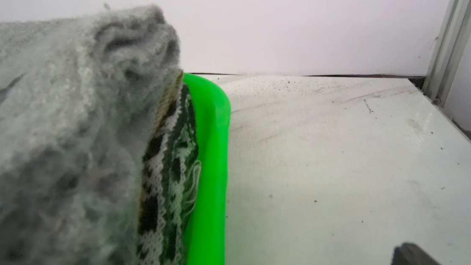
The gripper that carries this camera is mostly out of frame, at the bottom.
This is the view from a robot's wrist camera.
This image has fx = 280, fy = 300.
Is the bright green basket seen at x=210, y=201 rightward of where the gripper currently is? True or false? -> False
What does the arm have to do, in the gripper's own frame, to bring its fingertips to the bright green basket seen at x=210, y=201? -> 0.025 m to the left, 0.026 m down, 0.051 m forward
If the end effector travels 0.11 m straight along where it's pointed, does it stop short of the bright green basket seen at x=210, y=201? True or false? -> False
